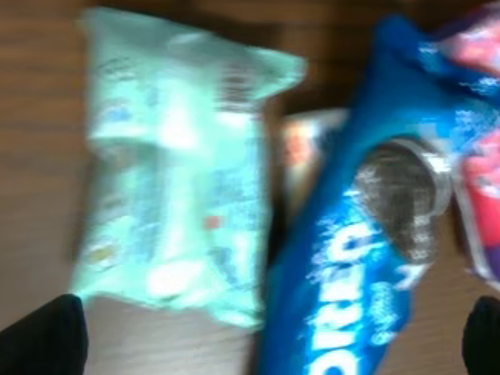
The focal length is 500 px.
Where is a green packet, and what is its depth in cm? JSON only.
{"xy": [181, 86], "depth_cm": 18.9}
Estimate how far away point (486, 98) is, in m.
0.187
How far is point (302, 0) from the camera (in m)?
0.227
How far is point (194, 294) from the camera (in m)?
0.202
